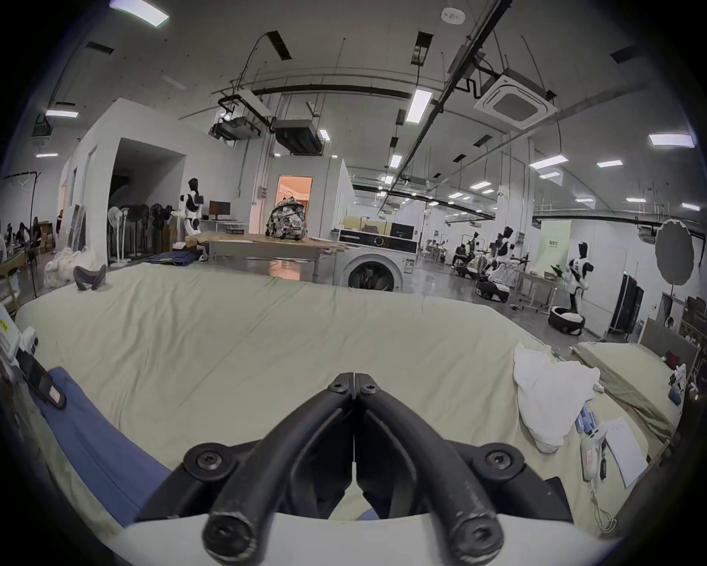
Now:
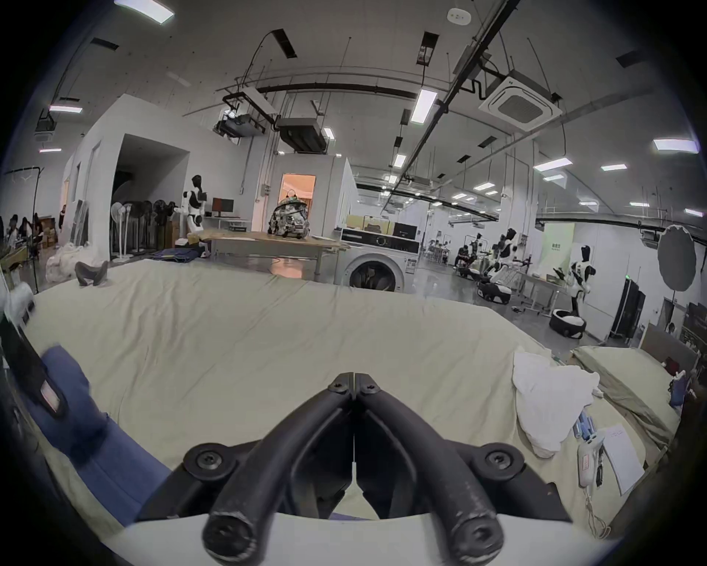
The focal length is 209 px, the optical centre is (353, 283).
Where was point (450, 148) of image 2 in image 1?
[445, 148]
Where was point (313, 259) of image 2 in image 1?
[312, 261]
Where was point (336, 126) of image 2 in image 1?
[331, 127]
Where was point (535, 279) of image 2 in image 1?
[533, 277]
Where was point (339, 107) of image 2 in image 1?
[334, 108]
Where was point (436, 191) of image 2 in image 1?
[432, 191]
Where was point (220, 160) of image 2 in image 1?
[216, 163]
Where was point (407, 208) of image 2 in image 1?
[404, 208]
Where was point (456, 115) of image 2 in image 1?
[451, 114]
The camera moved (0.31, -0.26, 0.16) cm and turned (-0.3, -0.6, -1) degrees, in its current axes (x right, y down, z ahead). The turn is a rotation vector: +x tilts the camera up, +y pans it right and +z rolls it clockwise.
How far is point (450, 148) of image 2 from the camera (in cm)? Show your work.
Match in image 1: (445, 148)
Lens distortion: too large to triangulate
Estimated depth ≈ 699.6 cm
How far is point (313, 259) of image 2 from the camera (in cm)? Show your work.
Match in image 1: (312, 261)
Lens distortion: small
Without the rotation = (312, 261) rotated by (0.3, 0.6, 1) degrees = (315, 259)
Disparity in x = 315 − 313 = 2 px, too small to triangulate
Estimated depth ≈ 157.1 cm
